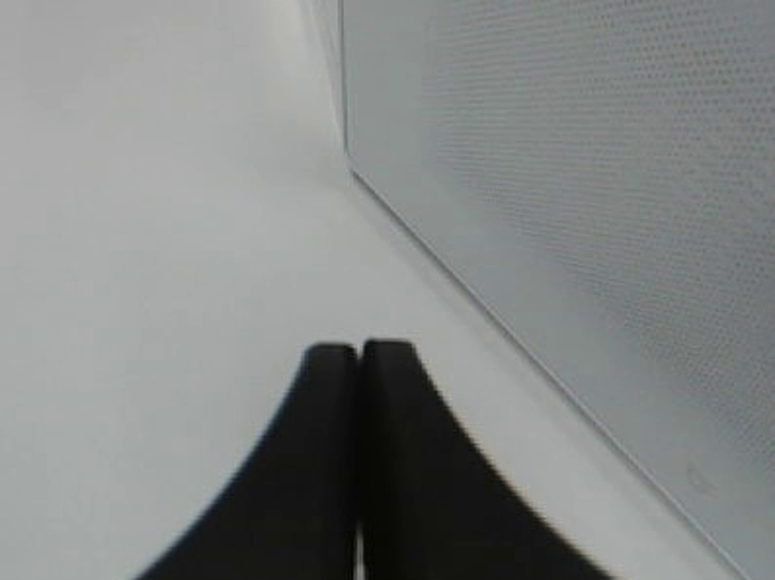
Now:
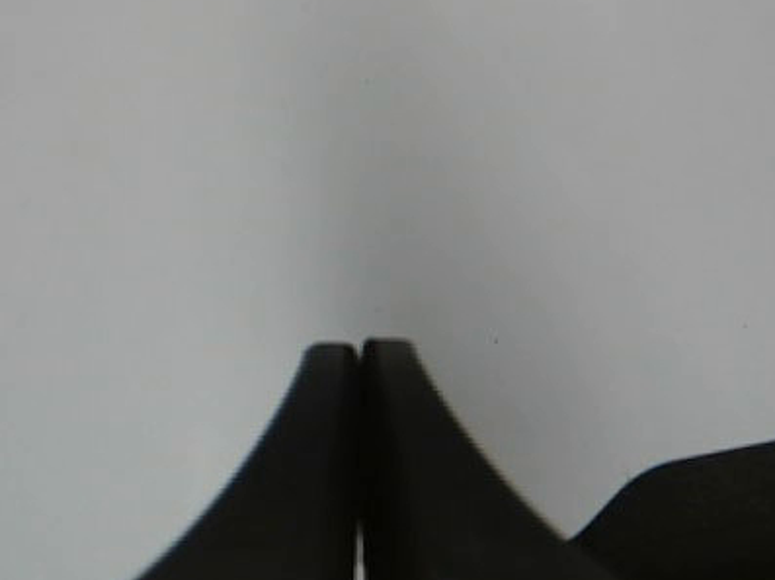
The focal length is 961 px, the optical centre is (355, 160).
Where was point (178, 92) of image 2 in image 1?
out of view
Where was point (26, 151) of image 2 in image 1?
out of view
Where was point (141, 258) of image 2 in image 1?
out of view
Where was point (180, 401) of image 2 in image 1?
out of view
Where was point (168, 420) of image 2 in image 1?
out of view
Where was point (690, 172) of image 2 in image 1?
out of view
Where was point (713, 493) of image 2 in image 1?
out of view
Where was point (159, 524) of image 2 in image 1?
out of view
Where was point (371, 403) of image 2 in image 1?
on the gripper
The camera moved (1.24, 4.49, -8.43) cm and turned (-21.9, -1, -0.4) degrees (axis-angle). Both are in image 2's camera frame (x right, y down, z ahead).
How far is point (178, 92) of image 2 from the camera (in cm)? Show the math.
In image 1: out of view, so can't triangulate
Depth ≈ 43.1 cm
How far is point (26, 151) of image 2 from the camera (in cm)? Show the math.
In image 1: out of view, so can't triangulate
Depth ≈ 42.7 cm
